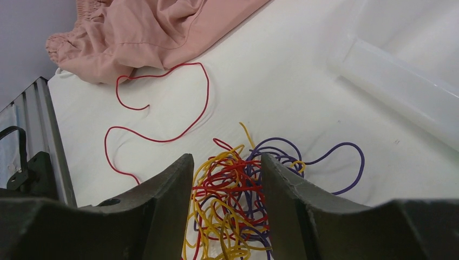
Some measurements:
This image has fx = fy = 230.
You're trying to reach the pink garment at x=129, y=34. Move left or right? Left
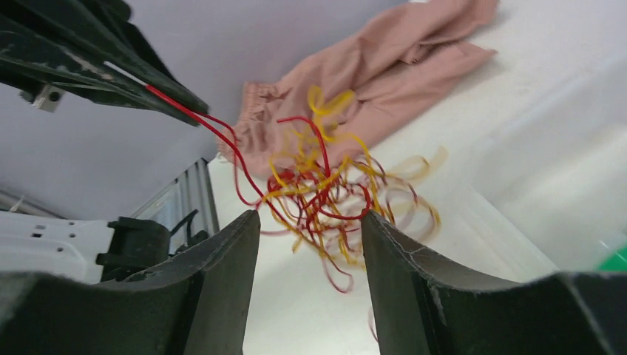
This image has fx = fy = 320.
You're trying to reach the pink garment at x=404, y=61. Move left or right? Right
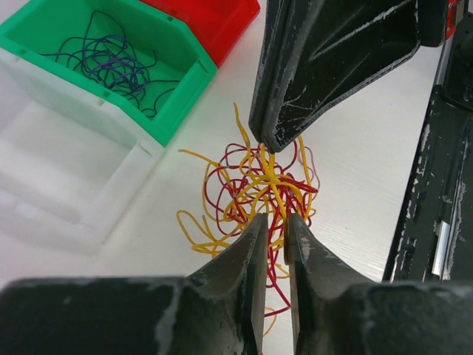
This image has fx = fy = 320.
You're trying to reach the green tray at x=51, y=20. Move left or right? Left
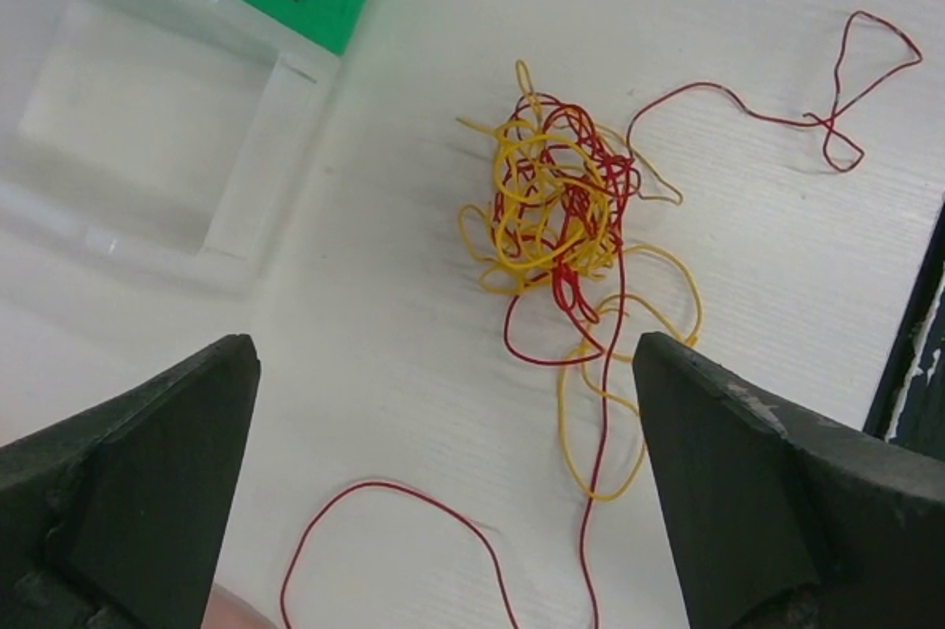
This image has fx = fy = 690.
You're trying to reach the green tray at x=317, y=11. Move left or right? Left
